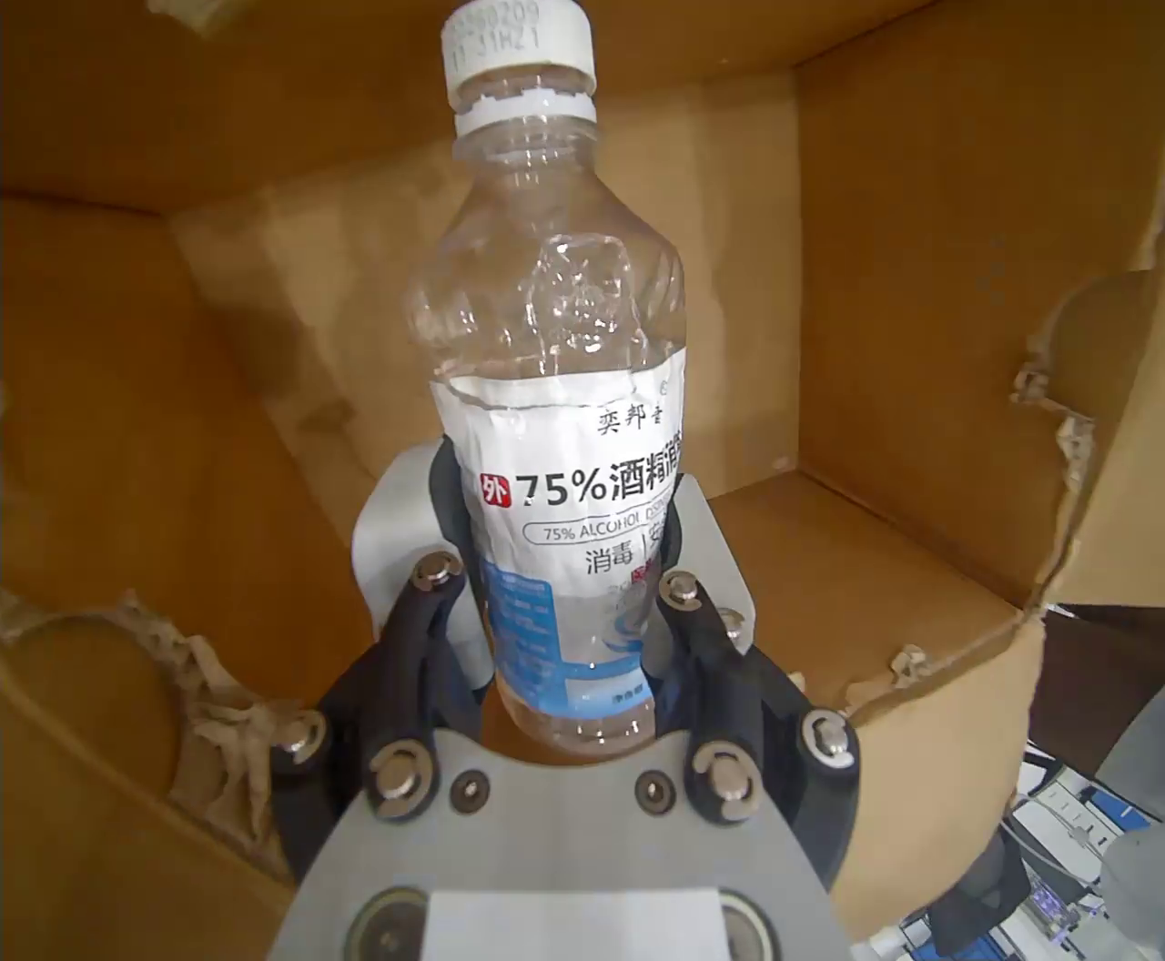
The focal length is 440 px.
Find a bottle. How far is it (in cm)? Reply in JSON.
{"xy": [546, 319], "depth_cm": 8.1}
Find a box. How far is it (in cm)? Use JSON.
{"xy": [956, 272], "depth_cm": 16.2}
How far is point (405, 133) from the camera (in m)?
0.160
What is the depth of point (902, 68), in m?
0.152
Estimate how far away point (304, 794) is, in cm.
6.2
